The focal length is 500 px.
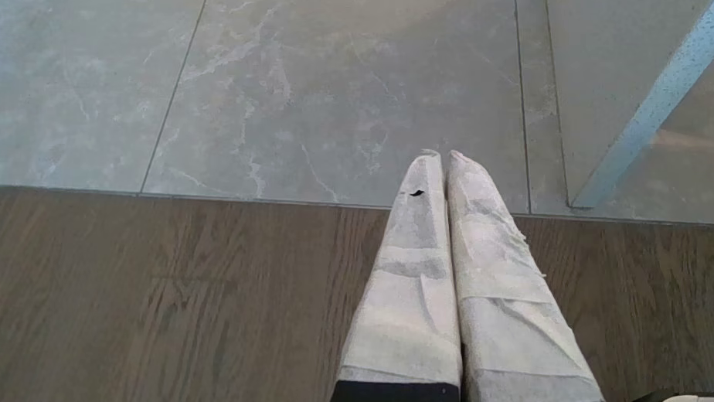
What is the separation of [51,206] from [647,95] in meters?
0.868

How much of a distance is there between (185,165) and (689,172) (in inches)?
32.95

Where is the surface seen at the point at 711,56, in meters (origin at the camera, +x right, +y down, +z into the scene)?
(0.345, -0.141, 0.459)

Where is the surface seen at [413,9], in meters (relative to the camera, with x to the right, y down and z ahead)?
(0.114, -0.383, 0.994)

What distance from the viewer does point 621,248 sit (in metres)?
0.740

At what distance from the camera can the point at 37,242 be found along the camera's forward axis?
805 mm

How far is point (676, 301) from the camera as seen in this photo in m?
0.698

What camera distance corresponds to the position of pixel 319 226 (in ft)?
2.578

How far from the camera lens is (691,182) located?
0.778 m

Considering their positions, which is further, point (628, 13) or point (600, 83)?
point (600, 83)

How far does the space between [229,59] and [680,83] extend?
750mm

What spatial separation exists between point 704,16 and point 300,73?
661 mm

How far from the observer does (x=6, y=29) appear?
1.020 metres

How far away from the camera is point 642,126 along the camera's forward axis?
568mm

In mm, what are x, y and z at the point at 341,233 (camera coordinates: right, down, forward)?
(-24, 51, 779)

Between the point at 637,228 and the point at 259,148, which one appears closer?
the point at 637,228

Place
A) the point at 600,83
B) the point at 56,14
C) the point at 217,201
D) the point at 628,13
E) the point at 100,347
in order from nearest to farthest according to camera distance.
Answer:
the point at 628,13, the point at 600,83, the point at 100,347, the point at 217,201, the point at 56,14

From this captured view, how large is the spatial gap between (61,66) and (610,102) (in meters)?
0.950

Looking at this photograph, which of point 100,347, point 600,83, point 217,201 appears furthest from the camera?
point 217,201

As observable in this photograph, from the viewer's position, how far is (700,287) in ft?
2.312

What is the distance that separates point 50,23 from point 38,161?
328 mm

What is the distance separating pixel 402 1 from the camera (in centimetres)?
100.4

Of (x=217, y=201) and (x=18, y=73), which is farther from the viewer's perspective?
(x=18, y=73)
